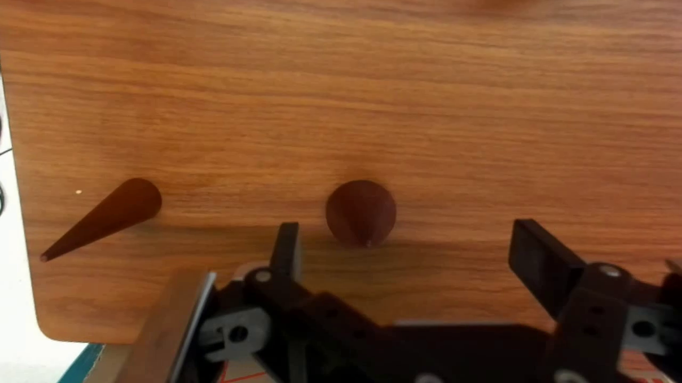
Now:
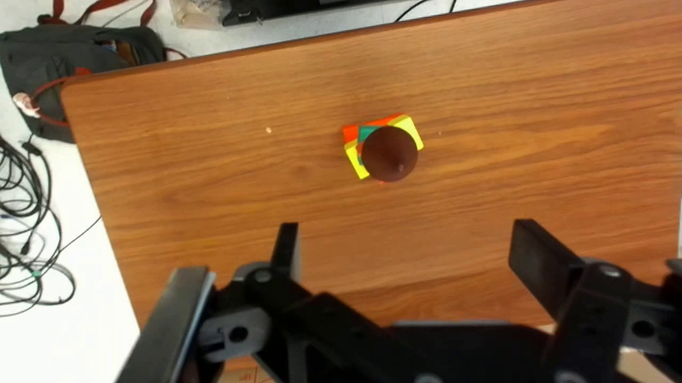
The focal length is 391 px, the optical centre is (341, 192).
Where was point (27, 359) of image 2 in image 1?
out of view
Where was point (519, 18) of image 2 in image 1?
out of view
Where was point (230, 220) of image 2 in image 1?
[252, 37]
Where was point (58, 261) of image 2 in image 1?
out of view
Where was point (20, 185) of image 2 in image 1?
out of view
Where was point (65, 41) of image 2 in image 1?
out of view
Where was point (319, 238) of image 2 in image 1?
[417, 117]
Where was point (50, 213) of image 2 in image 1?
out of view
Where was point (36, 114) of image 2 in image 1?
out of view
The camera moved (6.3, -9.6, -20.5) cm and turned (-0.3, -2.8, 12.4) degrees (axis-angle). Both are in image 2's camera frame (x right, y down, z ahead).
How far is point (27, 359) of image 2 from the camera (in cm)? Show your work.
Same point in image 1: out of view, so can't triangulate
Depth by eye ≈ 132.5 cm
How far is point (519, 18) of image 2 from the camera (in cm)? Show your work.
Same point in image 1: out of view, so can't triangulate
Depth by eye ≈ 34.8 cm
